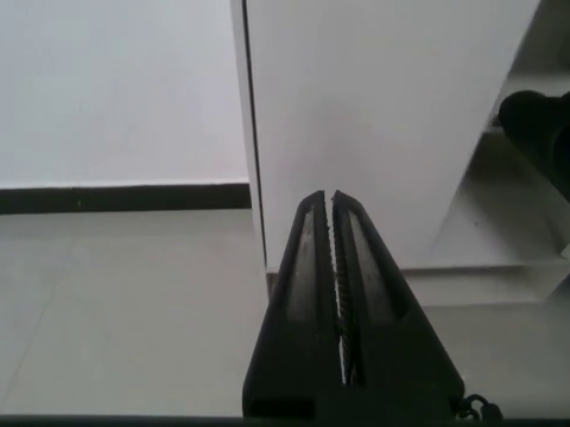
Where along the depth axis is the tiled floor at (86,310), counting from the camera? Reply in plain English.
Answer: About 581 millimetres from the camera.
Estimate the camera's range to point (219,121). Reply in plain English.
Answer: Roughly 576 millimetres from the viewpoint.
Is point (209,292) nearer than 340 millimetres to the camera or not? Write 1 for yes and 0 for no.
Answer: 0
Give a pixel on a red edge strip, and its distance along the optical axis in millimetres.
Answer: This photo doesn't show any red edge strip.
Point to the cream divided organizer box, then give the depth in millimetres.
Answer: I don't see any cream divided organizer box in this image.
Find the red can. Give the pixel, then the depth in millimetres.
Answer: I don't see the red can anywhere in the frame.
